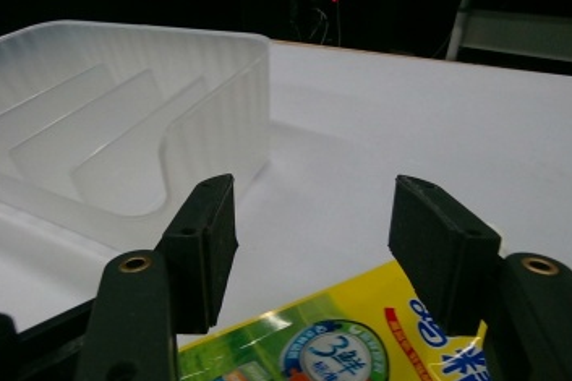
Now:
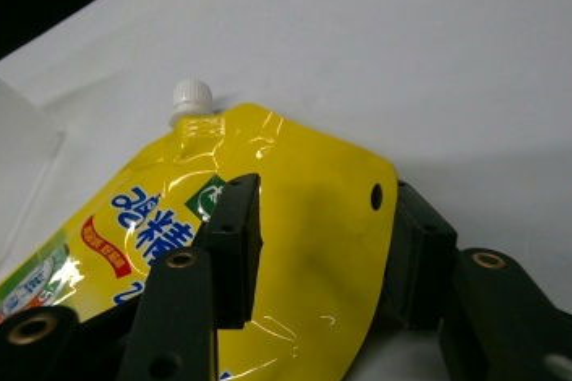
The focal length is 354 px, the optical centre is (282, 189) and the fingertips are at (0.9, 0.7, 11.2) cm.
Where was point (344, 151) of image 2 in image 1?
out of view
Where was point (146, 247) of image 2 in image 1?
[458, 377]
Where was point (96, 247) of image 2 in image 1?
[406, 350]
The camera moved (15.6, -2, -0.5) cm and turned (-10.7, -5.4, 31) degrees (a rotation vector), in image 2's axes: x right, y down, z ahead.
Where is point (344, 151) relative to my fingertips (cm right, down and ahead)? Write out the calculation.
Same point in image 1: out of view, so can't triangulate
Depth ≈ 11.2 cm
Right of the camera = (x − centre x) × depth ÷ focal length = (344 − 282) × 11.2 ÷ 354 = 2.0 cm
Down from the camera = (y − centre y) × depth ÷ focal length = (151 − 189) × 11.2 ÷ 354 = -1.2 cm
Offset = (right, down, depth) − fingertips = (2.0, -1.2, 11.2) − (0.9, 0.7, 11.2) = (1.1, -1.9, 0.0) cm
If I closed now, would that point be between the fingertips? maybe
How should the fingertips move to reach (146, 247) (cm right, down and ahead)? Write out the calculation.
Same point in image 1: (458, 377)
Lens distortion: small
Corrected for the turn = (458, 377) rotated by (10.7, 5.4, -31) degrees = (547, 187)
Shift in x = 547 − 146 = 401 px
Pixels from centre = 547 − 282 = 265 px
Depth = (focal length × move right − pixels from centre × move ahead) ÷ shift = (354 × 15.6 − 265 × (-0.5)) ÷ 401 = (5522.4 − (-132.5)) ÷ 401 = 5654.9 ÷ 401 = 14.1 cm
Right of the camera = (x − centre x) × depth ÷ focal length = (146 − 282) × 14.1 ÷ 354 = -5.4 cm
Down from the camera = (y − centre y) × depth ÷ focal length = (247 − 189) × 14.1 ÷ 354 = 2.3 cm
Offset = (right, down, depth) − fingertips = (-5.4, 2.3, 14.1) − (0.9, 0.7, 11.2) = (-6.3, 1.6, 2.9) cm
If I closed now, would that point be between the fingertips? no
